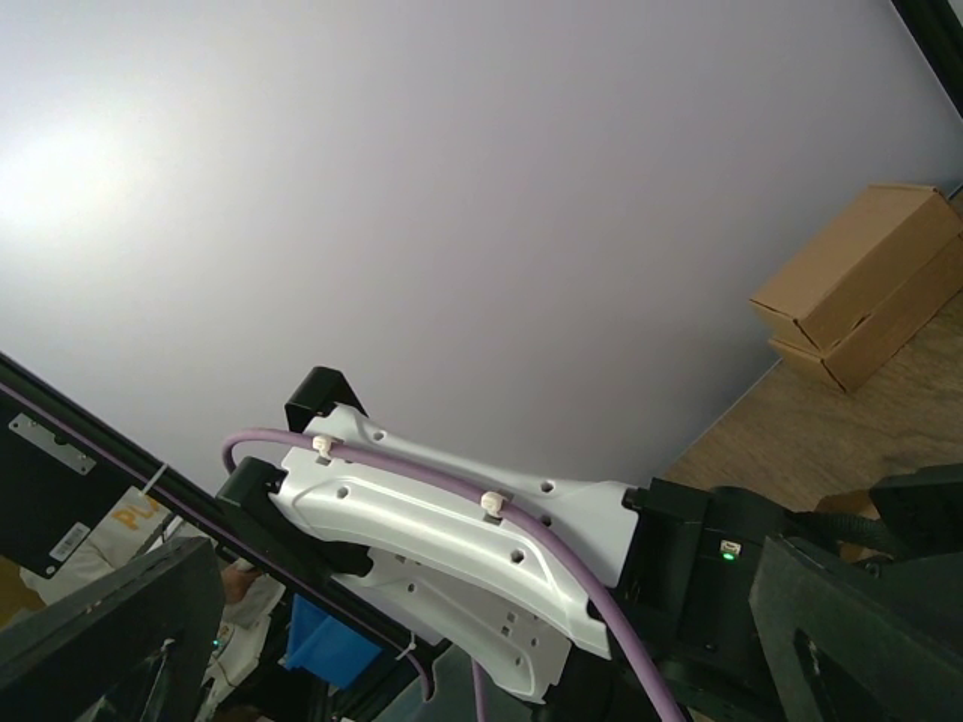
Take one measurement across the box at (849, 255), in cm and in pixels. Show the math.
True size ~ 10.1 cm
Edges: (824, 228), (886, 297)
Size in pixels = sqrt((886 - 824)**2 + (297 - 228)**2) = 93 px
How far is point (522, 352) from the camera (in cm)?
74.0
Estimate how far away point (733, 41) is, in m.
0.668
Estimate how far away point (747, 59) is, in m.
0.676
